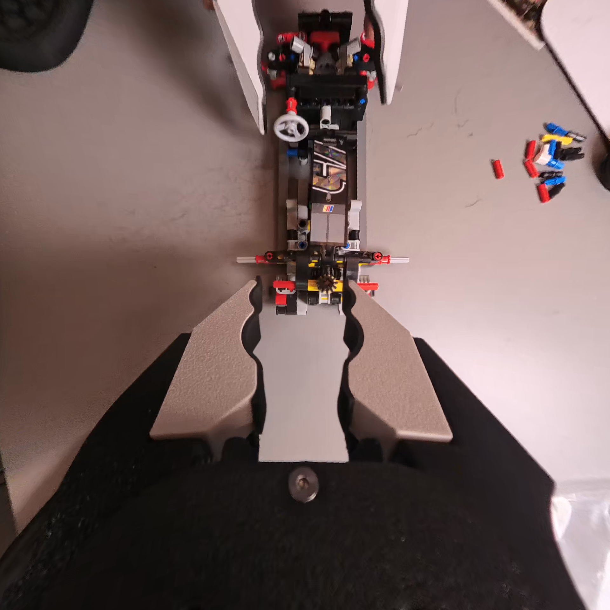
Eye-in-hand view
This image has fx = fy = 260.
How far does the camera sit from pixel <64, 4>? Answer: 20.9 centimetres or so.
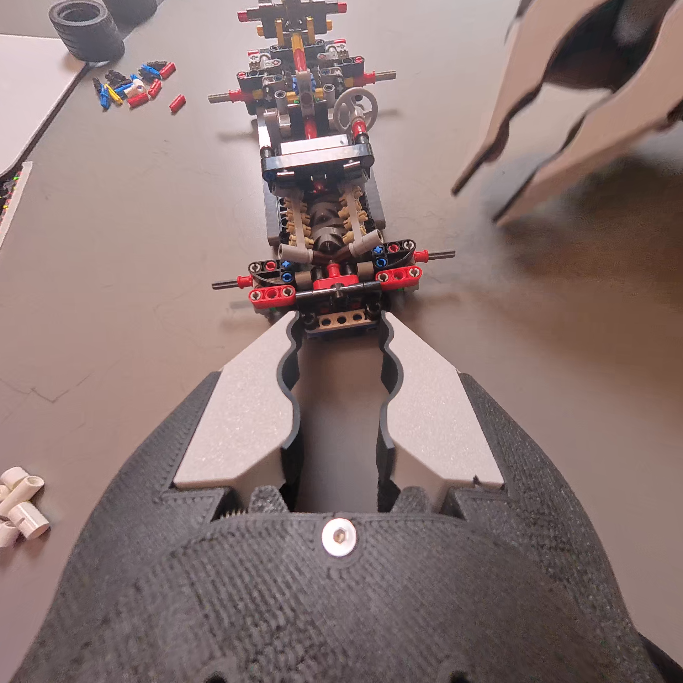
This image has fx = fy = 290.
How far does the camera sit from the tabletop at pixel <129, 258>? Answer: 18.3 centimetres or so.
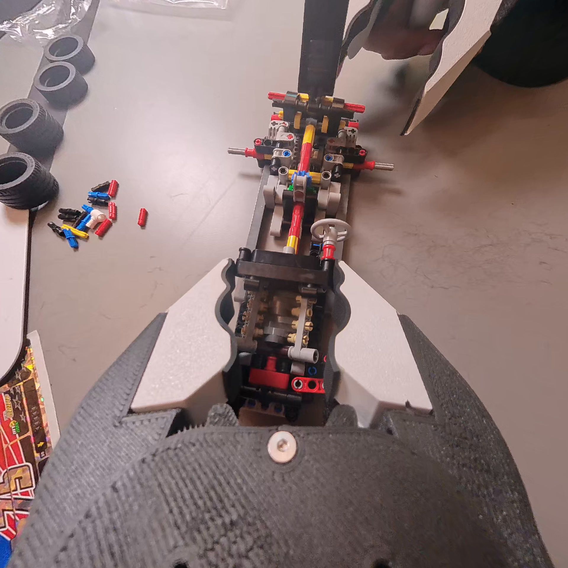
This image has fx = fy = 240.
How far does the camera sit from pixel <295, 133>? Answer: 18.1 centimetres or so.
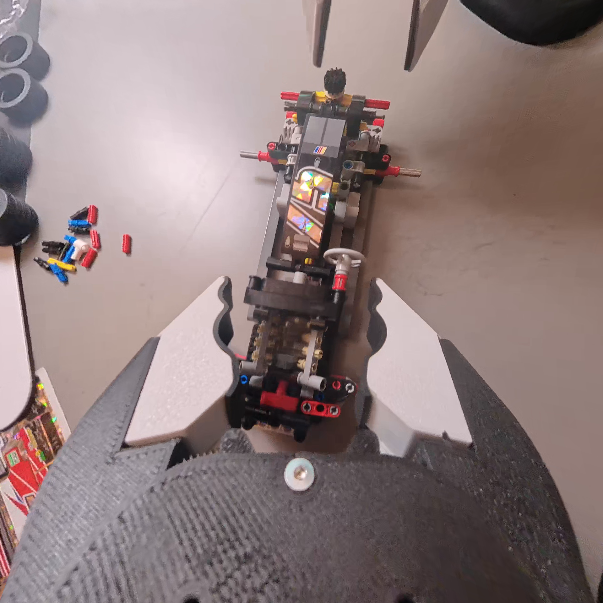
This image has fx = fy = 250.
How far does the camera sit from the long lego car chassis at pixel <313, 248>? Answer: 14.5 centimetres or so.
